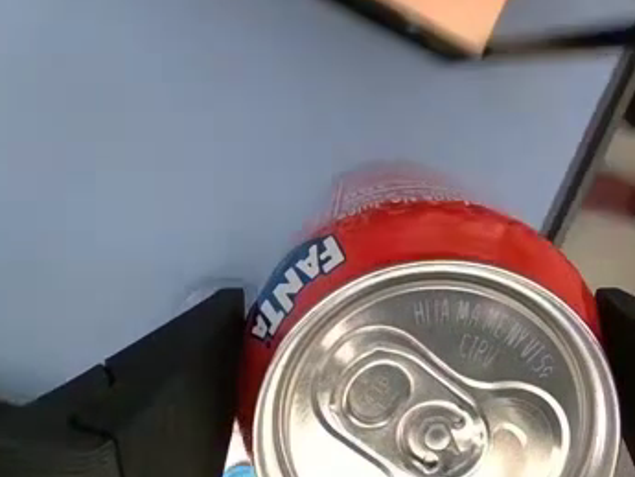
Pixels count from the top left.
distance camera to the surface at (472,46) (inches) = 9.7
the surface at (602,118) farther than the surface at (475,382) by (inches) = 9.0
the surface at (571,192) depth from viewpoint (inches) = 13.0
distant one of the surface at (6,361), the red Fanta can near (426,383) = surface at (6,361)
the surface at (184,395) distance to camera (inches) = 3.1
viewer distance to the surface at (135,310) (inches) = 11.7
